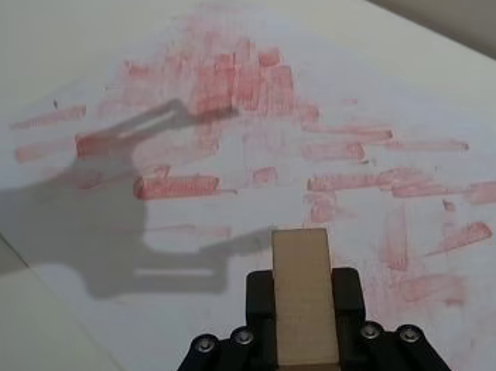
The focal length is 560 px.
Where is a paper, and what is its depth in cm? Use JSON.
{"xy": [304, 160], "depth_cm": 27.7}
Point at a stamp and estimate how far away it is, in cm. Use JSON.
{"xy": [304, 318], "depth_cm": 15.3}
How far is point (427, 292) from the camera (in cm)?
22.8
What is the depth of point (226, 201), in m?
0.266
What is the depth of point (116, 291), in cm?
23.9
